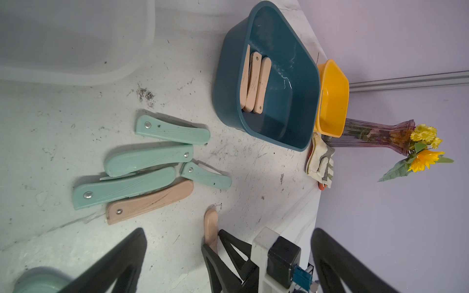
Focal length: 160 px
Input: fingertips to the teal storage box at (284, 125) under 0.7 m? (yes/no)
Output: yes
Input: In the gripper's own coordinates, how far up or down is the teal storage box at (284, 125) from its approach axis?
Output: down by 0.049 m
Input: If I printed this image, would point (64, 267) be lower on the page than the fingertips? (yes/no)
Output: yes
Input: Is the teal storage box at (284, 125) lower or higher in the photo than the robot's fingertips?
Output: higher
